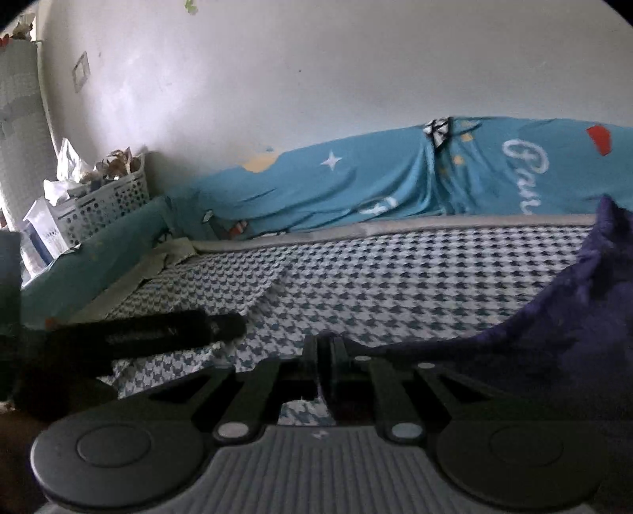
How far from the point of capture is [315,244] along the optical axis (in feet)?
1.81

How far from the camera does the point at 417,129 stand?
18.02 inches

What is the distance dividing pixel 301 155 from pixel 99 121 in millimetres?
932

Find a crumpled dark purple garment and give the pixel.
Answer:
(574, 328)

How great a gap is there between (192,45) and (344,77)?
445 millimetres

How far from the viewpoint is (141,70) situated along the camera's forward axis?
25.08 inches

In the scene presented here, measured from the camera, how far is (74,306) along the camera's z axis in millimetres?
479

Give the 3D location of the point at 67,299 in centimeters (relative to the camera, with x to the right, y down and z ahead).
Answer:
(-55.0, 6.0, 46.5)

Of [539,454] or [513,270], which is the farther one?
[513,270]

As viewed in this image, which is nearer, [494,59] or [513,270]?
[513,270]

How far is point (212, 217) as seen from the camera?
2.263 feet

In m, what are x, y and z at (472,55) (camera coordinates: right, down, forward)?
(0.289, -0.409, 0.387)

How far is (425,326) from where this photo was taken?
0.29 meters

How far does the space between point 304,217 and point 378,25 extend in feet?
1.44

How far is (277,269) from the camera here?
486mm

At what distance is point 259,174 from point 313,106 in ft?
0.63

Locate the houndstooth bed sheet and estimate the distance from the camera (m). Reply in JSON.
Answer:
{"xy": [396, 277], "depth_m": 0.379}

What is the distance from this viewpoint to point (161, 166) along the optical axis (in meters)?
0.80

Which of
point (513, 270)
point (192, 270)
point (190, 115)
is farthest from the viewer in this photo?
point (190, 115)

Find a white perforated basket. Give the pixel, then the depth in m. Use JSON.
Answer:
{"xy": [115, 198], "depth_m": 0.681}
